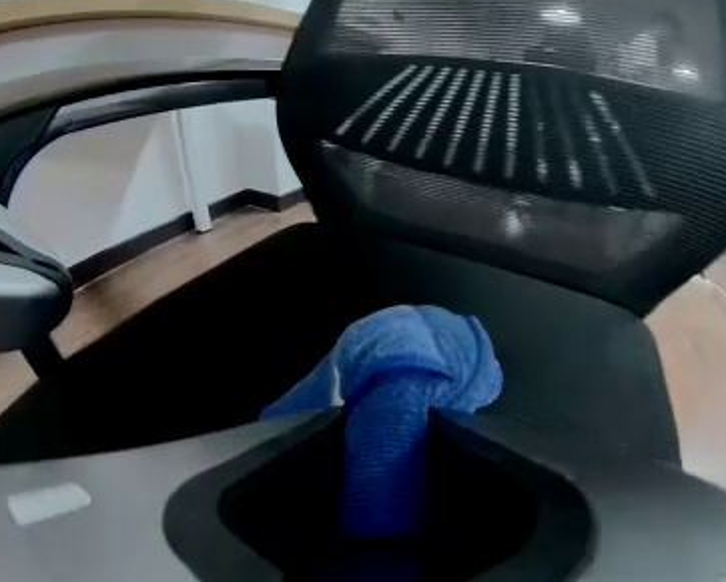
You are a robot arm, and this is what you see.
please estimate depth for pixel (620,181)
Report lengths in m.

0.192 m.

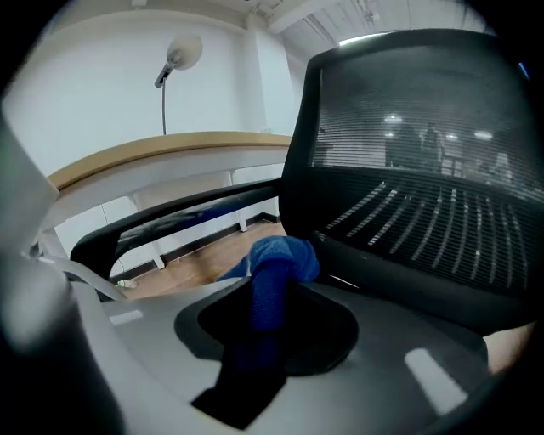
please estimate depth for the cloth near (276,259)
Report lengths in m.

0.097 m.

